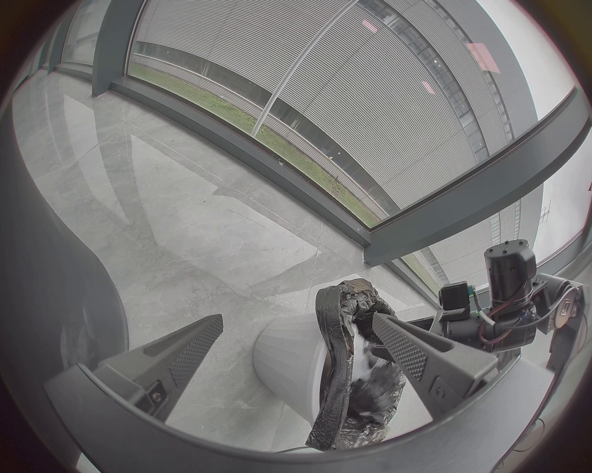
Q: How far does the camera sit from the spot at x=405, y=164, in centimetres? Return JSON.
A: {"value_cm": 44.9}
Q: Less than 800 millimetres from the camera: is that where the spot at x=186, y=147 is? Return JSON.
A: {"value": true}
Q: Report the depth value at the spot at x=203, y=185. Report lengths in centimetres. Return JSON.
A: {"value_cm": 39.4}
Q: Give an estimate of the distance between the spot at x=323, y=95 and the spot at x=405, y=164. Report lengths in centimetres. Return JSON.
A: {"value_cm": 34.5}
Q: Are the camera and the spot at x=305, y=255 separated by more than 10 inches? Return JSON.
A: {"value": true}
